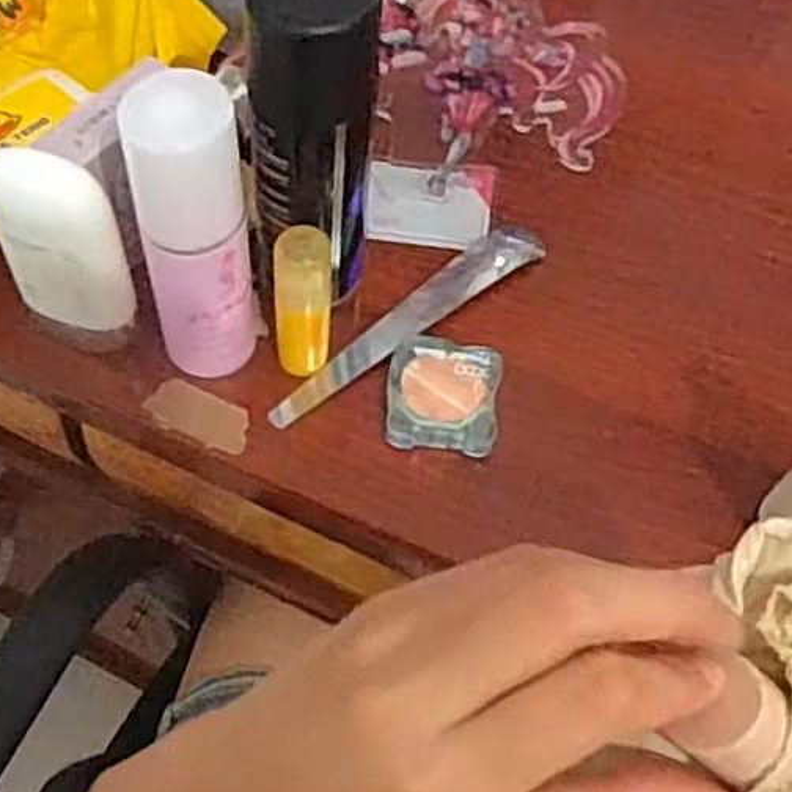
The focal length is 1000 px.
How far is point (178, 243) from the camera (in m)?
0.342
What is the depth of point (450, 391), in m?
0.391
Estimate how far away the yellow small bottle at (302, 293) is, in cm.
38.0
